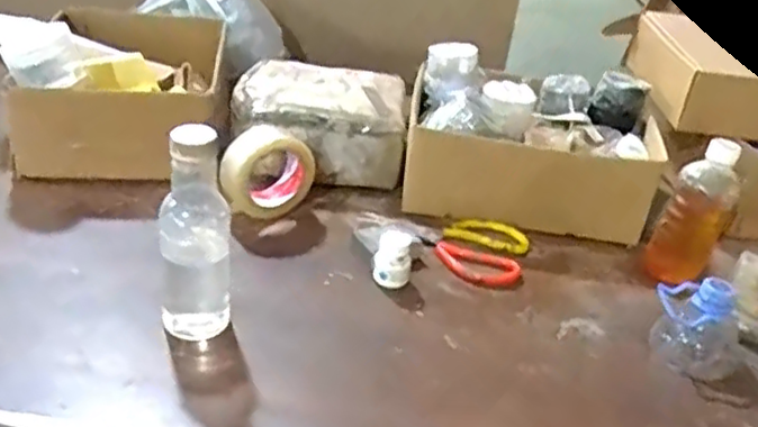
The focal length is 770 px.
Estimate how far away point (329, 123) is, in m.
1.034
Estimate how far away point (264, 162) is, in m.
0.916
